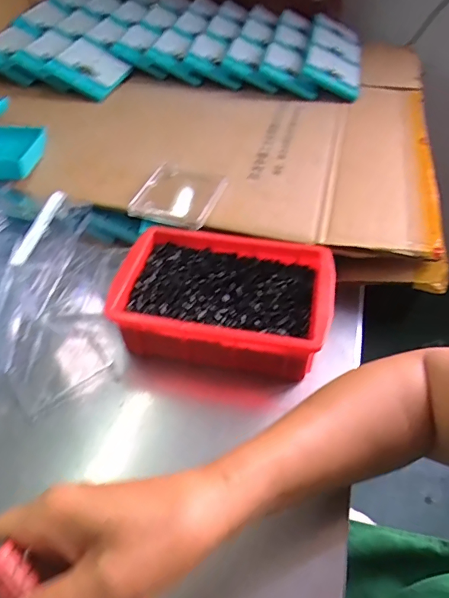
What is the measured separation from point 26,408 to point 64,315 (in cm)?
11.2

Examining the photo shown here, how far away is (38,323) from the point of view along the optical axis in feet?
1.502

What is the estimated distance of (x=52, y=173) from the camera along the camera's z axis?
0.537 meters

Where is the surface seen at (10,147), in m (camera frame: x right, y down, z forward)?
(-0.281, -0.198, 0.576)

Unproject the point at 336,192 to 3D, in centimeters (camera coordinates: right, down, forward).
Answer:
(13.7, -12.9, 53.5)

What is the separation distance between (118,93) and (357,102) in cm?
37.5

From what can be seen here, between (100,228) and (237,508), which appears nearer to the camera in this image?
(237,508)

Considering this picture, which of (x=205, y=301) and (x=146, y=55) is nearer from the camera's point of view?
(x=205, y=301)

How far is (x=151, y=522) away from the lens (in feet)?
0.670

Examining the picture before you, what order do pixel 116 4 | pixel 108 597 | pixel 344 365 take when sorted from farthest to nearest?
pixel 116 4 > pixel 344 365 > pixel 108 597

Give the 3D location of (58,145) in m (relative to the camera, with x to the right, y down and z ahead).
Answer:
(-0.215, -0.198, 0.569)

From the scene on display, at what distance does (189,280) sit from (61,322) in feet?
0.476

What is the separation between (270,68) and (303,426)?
0.614 m

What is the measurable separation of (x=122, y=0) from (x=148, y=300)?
75.7cm

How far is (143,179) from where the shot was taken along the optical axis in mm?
545

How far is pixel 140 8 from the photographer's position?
2.791 ft

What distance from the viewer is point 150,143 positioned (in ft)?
1.898

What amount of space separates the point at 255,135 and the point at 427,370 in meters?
0.415

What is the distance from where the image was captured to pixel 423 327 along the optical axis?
4.379 feet

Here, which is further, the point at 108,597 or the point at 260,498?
the point at 260,498

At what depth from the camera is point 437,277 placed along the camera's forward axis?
1.502 feet

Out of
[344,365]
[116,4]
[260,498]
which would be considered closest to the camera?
[260,498]

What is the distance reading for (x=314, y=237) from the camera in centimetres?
48.0
